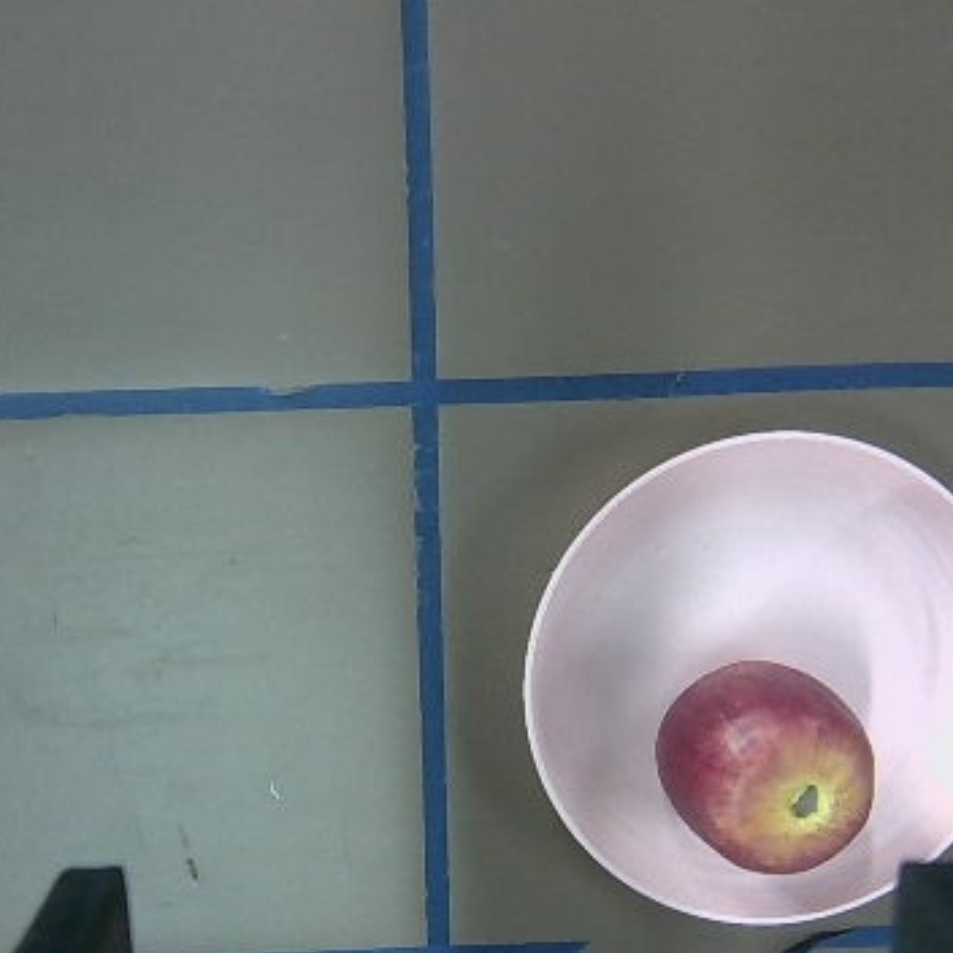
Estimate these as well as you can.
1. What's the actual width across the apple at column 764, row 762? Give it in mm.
79 mm
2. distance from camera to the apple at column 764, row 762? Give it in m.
0.451 m
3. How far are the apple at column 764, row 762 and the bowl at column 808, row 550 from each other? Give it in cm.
10.1 cm
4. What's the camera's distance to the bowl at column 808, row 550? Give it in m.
0.508 m
